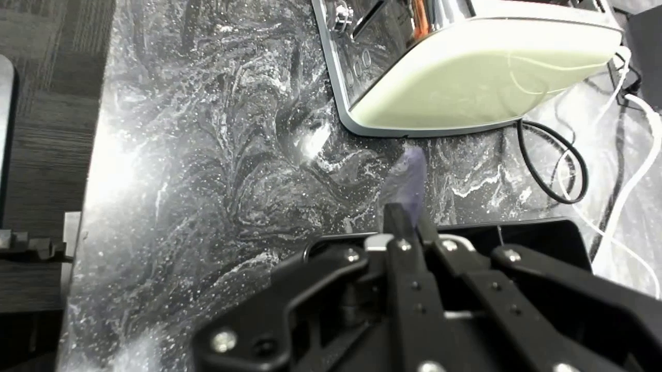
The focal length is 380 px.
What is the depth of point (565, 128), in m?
0.578
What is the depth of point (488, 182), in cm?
48.1
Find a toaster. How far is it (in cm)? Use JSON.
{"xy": [445, 66], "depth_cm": 31.5}
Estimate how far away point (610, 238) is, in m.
0.547
